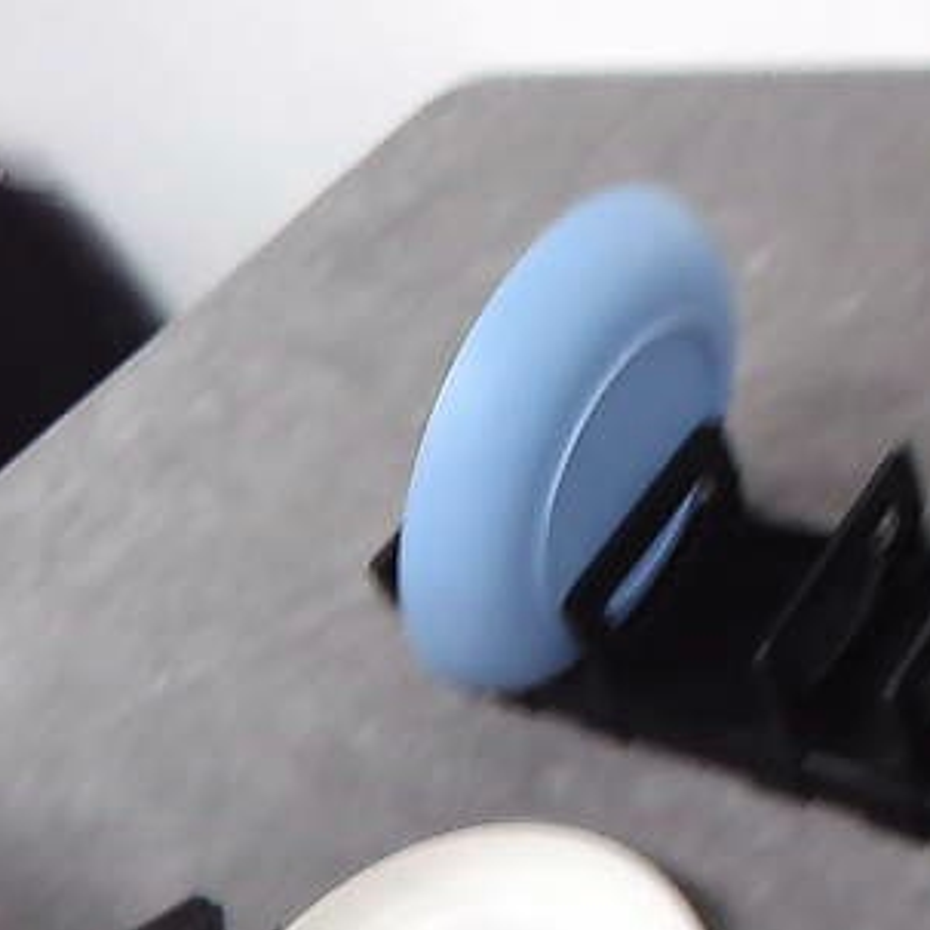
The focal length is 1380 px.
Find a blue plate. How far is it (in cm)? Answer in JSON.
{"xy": [590, 363], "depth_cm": 44.6}
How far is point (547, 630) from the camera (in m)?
0.497
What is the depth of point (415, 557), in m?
0.443
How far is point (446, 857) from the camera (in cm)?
51.5
